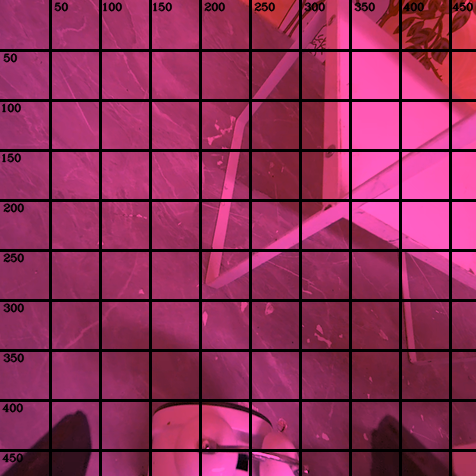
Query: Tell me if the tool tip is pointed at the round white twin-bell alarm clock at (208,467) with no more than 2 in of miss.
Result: No
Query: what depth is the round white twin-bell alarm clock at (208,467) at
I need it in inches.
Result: 6.3 in
